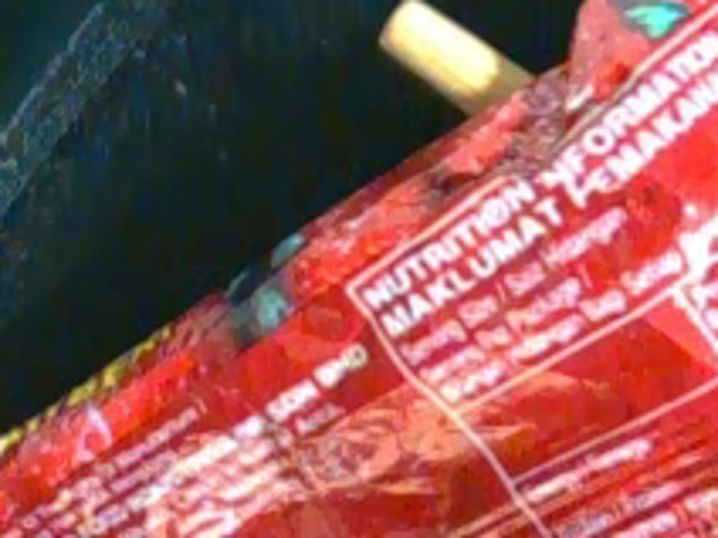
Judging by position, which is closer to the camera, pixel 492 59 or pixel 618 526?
pixel 618 526

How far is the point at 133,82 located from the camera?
11.2cm

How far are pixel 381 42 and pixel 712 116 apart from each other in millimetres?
39

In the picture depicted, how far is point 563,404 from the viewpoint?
0.079m

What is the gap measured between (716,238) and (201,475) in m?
0.041

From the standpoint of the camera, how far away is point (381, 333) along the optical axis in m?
0.080

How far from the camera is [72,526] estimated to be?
0.278 ft

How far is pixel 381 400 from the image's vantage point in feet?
0.266

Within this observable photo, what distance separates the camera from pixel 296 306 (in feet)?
0.269

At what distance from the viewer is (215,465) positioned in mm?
83

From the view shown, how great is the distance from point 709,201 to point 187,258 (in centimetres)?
5.4

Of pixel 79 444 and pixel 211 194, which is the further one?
pixel 211 194

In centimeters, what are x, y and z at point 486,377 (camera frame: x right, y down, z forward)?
(0.9, 0.8, 8.0)

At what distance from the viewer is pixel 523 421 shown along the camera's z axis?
7.9 centimetres

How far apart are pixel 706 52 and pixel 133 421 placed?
0.050 m

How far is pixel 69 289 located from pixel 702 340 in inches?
2.57

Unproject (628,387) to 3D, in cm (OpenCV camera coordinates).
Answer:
(1.9, 0.8, 7.8)

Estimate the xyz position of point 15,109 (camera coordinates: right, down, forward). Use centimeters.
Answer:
(-3.5, -1.6, 11.2)

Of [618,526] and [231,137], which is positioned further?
[231,137]

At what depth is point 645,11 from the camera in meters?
0.080
